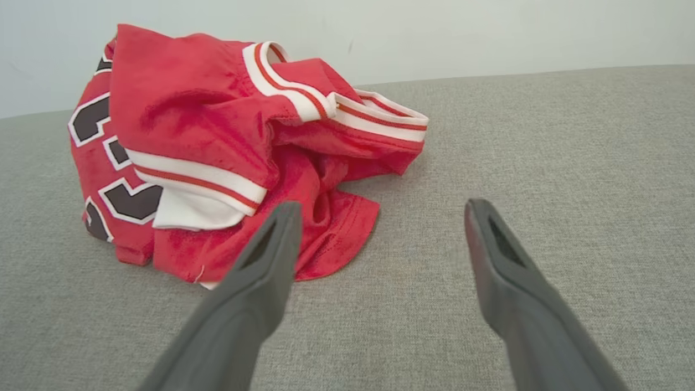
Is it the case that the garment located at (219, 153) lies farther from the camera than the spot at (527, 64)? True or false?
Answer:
false
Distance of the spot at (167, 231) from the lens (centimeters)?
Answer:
24
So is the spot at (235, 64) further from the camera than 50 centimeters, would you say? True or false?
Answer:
false
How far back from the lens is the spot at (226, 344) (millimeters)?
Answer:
72
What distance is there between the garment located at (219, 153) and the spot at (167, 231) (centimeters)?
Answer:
6
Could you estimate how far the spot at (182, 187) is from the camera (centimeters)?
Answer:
22
